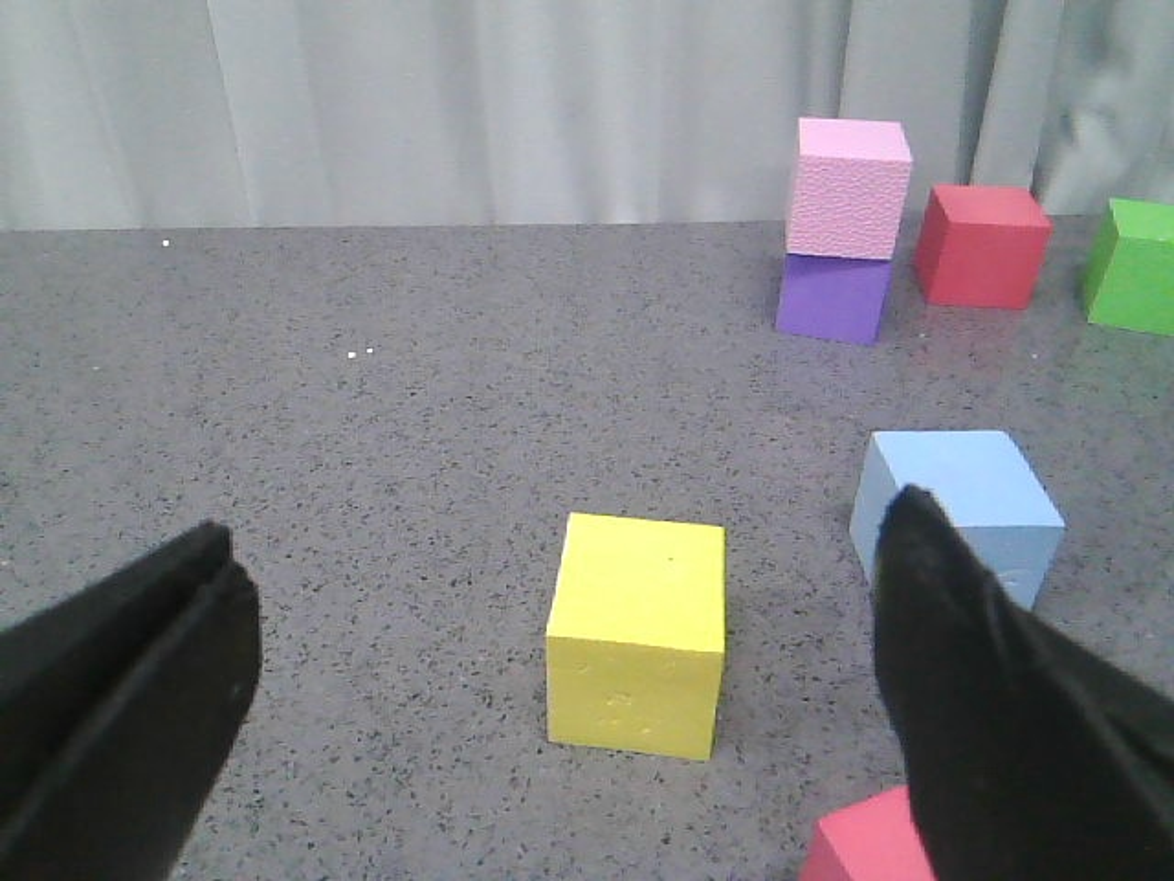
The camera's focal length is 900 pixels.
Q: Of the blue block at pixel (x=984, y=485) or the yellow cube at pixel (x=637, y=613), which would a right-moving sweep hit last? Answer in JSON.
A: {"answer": "the blue block"}
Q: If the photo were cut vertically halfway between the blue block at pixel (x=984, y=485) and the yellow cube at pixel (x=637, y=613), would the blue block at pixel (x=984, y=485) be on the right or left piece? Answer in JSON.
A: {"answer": "right"}
